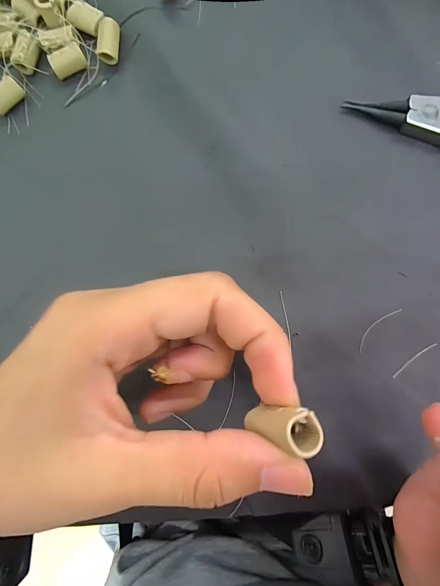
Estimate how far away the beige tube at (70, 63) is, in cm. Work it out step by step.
Opposite edges: (52, 69), (83, 53)
Real size ≈ 2.1 cm
Size in pixels = √((83 - 52)² + (69 - 53)²) = 35 px
Focal length ≈ 280 px
Distance = focal length × real size / size in pixels = 280 × 2.1 / 35 = 16.8 cm
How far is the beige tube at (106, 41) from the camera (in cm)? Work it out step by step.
Opposite edges: (110, 17), (106, 64)
Real size ≈ 2.9 cm
Size in pixels = √((110 - 106)² + (64 - 17)²) = 47 px
Distance = focal length × real size / size in pixels = 280 × 2.9 / 47 = 17.3 cm
